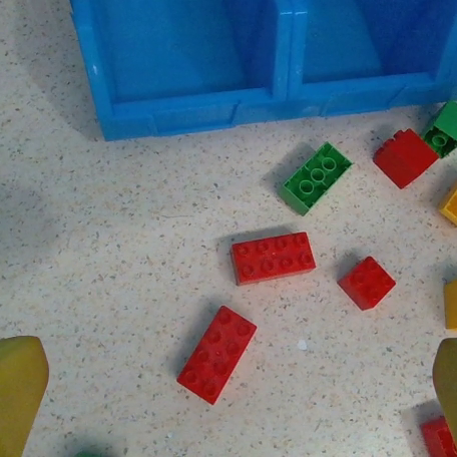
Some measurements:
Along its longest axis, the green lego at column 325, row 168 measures 69 mm.
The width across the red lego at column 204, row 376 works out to 31 mm.
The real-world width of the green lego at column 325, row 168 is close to 31 mm.
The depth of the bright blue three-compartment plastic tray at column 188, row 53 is 394 mm.
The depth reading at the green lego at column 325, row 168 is 344 mm.
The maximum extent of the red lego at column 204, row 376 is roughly 62 mm.
